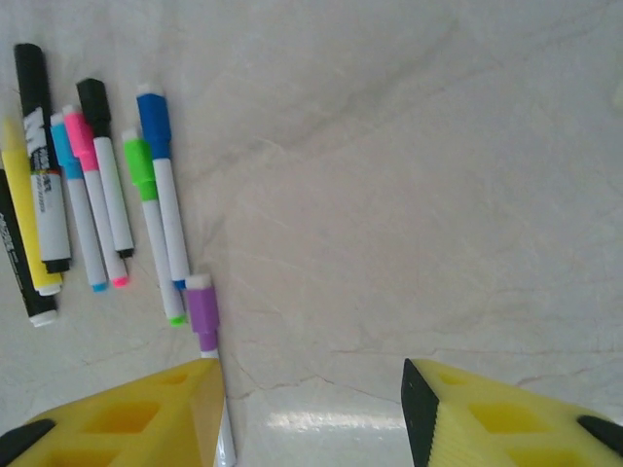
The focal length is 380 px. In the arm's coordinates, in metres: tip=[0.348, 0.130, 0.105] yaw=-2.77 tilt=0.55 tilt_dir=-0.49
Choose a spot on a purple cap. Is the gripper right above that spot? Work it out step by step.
Purple cap: at (201, 309)
Spot straight below the gripper: (384, 300)
Gap right in the picture ≈ -0.096 m
Gap up in the picture ≈ -0.011 m
Picture right, in the arm's axes = (cos(yaw), sin(yaw)) = (cos(-2.77), sin(-2.77)) = (-0.932, -0.363)
Picture up, in the arm's axes = (-sin(yaw), cos(yaw)) = (0.363, -0.932)
Move = gap right × picture right + gap up × picture up = -0.096 × (-0.932, -0.363) + (-0.011) × (0.363, -0.932) = (0.085, 0.045) m
Target = tip + move = (0.348, 0.130) + (0.085, 0.045) = (0.433, 0.175) m
Distance to move = √(0.085² + 0.045²) = 0.096 m
Lined up (within 0.02 m)? 0.096 ≥ 0.02, so no
